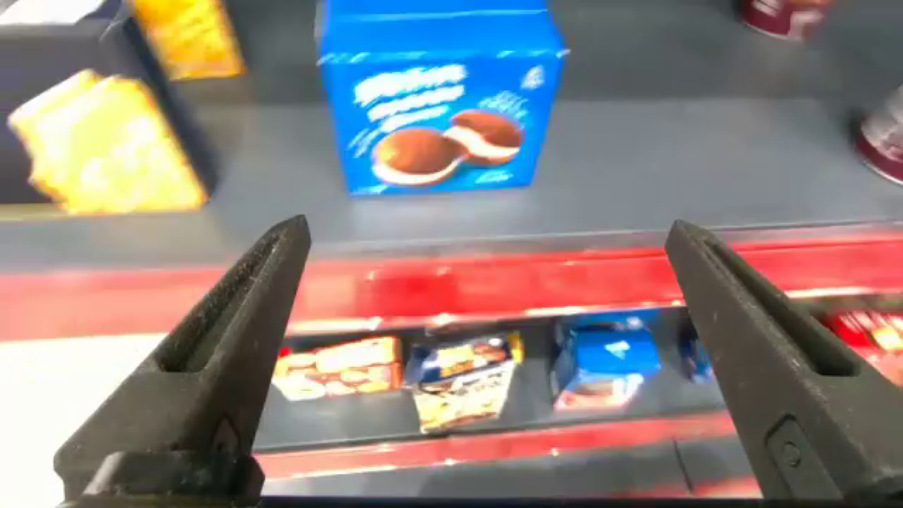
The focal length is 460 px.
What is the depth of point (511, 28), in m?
0.219
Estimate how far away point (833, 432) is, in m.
0.069
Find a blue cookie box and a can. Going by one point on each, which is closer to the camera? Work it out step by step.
Blue cookie box: at (490, 37), depth ~ 21.5 cm
Can: at (879, 133), depth ~ 29.6 cm
Compare the depths: 21.5 < 29.6
Closer to the camera: blue cookie box
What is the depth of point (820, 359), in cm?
8.1
